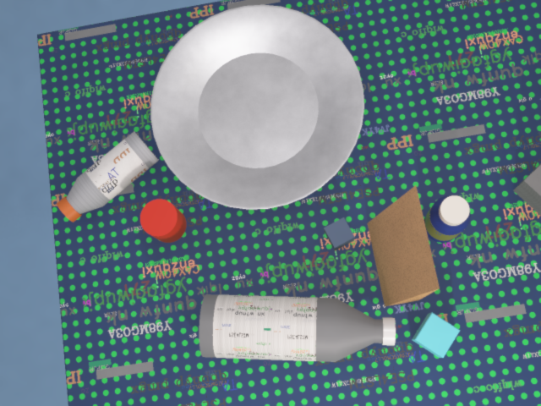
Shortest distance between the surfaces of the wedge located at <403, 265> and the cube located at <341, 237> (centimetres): 2
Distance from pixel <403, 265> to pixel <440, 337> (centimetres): 10
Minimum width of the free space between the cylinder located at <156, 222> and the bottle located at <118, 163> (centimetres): 4
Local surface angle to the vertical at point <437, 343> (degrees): 90
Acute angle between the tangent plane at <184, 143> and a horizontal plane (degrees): 23
